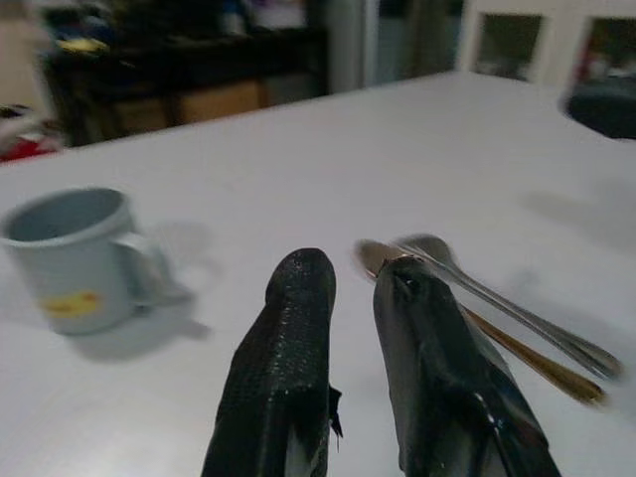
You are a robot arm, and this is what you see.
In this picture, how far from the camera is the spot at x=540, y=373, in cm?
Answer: It's about 22.0 cm away.
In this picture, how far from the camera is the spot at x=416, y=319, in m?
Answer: Close to 0.072 m.
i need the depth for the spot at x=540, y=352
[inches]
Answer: The camera is 9.2 in from the spot at x=540, y=352.
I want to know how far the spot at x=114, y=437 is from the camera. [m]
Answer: Estimated at 0.208 m.
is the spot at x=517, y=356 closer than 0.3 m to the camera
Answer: yes
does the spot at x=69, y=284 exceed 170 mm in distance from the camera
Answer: yes
